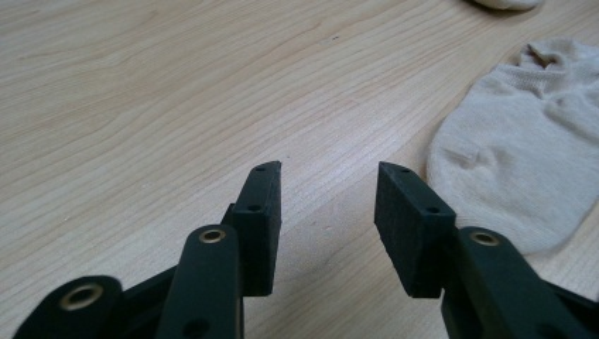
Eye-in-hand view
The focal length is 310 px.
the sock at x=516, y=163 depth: 160 mm.
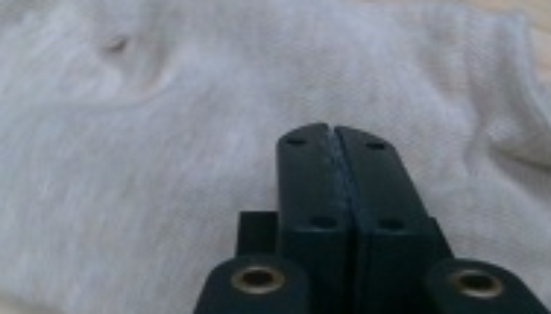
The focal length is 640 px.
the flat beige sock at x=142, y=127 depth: 102 mm.
